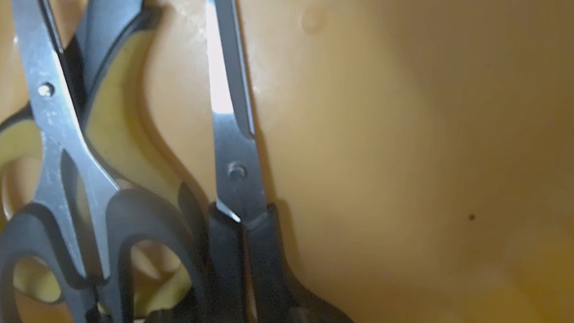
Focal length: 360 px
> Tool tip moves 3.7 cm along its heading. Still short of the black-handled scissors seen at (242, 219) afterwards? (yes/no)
No
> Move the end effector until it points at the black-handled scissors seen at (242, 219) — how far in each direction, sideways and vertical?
Right 0.2 cm, up 1.1 cm
